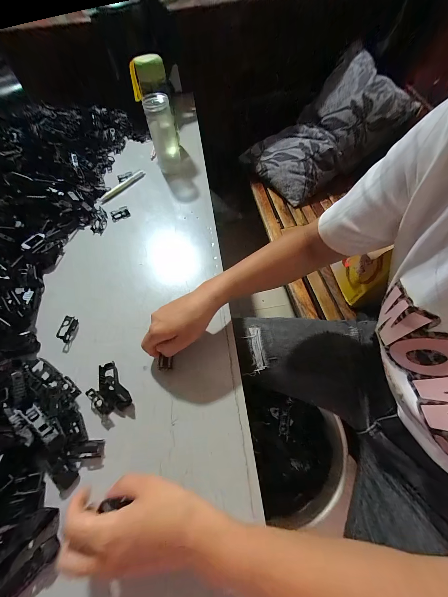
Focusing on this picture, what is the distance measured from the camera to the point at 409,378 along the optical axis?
0.261m

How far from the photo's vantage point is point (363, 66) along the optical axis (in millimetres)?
802

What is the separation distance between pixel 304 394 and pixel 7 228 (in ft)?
2.159

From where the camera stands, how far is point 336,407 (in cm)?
43.5

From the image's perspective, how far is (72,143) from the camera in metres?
0.635

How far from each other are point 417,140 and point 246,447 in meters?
0.360

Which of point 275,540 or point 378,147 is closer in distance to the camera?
point 275,540

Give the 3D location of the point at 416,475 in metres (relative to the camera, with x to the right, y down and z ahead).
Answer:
(0.273, 0.251, 0.340)

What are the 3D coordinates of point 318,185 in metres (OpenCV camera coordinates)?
(0.365, -0.433, 0.910)

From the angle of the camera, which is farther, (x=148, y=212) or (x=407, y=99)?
(x=407, y=99)

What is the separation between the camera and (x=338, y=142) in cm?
85.8

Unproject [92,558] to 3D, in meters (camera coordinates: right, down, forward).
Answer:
(-0.106, 0.210, 0.193)

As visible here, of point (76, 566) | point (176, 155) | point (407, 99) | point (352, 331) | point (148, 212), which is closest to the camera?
point (76, 566)

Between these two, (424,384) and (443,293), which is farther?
(424,384)

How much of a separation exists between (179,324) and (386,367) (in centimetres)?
25.5

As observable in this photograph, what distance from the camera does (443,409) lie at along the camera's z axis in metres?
0.222

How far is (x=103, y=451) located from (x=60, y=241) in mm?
402

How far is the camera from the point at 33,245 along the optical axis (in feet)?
1.512

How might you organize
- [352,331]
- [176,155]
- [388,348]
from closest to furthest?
[388,348] → [352,331] → [176,155]

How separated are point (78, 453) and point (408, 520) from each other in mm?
451

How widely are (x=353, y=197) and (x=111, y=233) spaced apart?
1.540ft

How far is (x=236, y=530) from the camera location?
20.5 centimetres

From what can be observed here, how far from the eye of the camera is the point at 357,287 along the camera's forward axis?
0.620 meters
